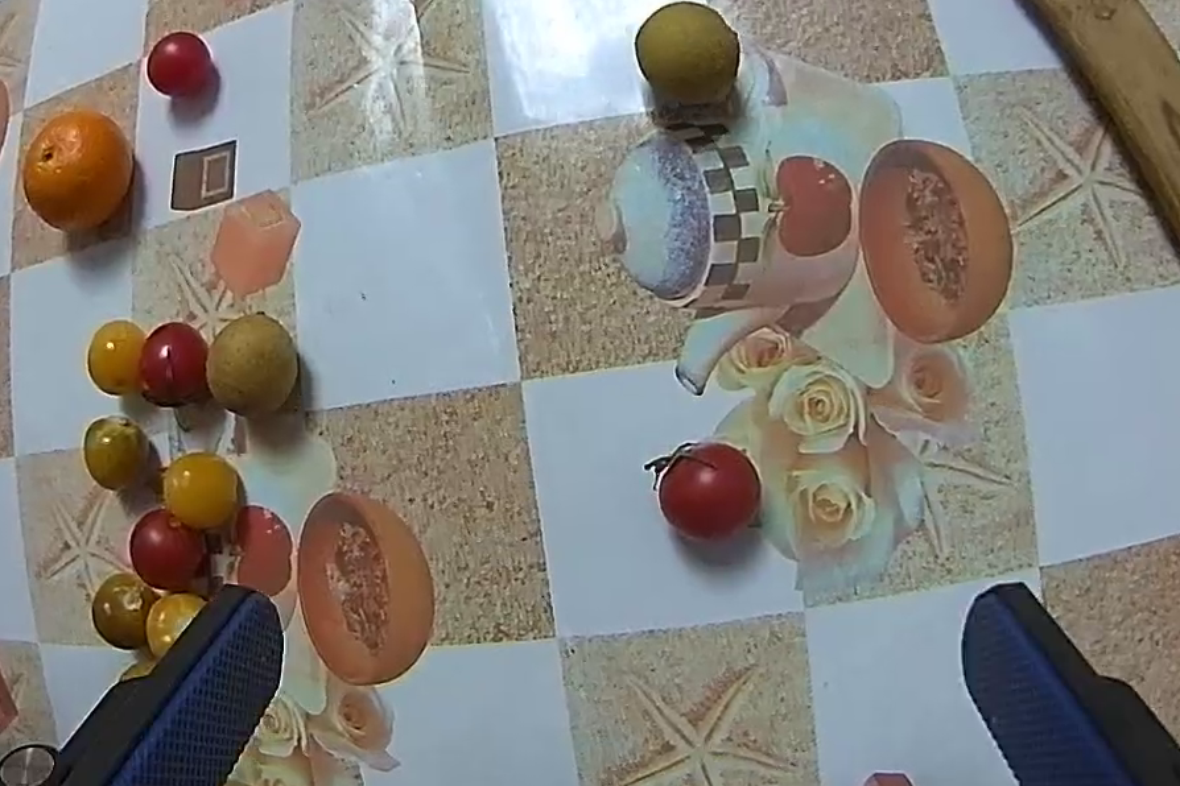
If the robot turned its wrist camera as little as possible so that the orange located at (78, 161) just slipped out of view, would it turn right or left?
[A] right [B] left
[A]
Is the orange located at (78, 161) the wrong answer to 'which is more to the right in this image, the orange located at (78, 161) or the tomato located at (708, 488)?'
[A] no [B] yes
[B]
